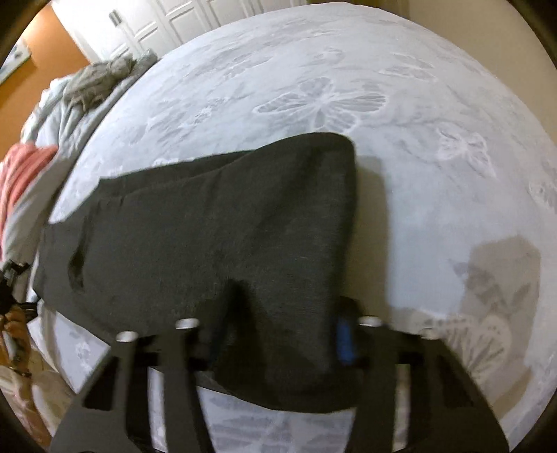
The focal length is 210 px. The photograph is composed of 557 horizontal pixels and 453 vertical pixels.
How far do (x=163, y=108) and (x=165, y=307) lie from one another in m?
0.380

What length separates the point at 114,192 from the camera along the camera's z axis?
241 millimetres

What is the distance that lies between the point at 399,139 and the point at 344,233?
0.352 ft

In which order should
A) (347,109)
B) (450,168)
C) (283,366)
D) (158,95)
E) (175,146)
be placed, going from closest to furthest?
(283,366)
(450,168)
(347,109)
(175,146)
(158,95)

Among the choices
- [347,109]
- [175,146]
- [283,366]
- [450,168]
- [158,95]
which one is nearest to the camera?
[283,366]

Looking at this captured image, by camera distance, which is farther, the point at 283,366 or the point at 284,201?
the point at 284,201

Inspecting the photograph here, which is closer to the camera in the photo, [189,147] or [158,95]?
[189,147]

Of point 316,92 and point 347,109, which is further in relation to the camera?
point 316,92

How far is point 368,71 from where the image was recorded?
0.686 feet

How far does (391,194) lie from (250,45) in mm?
529

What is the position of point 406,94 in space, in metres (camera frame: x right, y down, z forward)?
(0.141, -0.146, 0.174)

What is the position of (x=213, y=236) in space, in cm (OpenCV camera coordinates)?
(-4.6, 0.7, 14.5)

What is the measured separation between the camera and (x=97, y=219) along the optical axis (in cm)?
22.7

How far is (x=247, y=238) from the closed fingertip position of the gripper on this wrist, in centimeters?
3.6

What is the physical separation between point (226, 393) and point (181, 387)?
80 mm

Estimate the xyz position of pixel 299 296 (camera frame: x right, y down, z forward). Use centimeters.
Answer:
(1.0, 3.6, 10.5)

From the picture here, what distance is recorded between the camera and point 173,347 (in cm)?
6.3

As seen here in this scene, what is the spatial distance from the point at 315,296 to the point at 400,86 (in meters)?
0.248

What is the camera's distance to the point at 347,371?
87 millimetres

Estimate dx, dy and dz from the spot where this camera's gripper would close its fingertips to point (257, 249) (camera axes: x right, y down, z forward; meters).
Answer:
(-0.014, -0.023, -0.002)

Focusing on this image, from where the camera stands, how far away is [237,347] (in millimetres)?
103

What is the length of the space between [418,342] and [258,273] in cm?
9.1

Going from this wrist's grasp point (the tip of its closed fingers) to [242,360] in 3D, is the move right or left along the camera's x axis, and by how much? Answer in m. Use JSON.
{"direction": "left", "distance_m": 0.021}

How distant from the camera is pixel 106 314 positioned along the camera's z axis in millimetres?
151

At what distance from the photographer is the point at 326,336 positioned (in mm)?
92

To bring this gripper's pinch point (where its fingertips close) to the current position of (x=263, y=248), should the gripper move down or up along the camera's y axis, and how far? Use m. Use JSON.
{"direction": "up", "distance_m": 0.024}

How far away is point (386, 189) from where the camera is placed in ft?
0.441
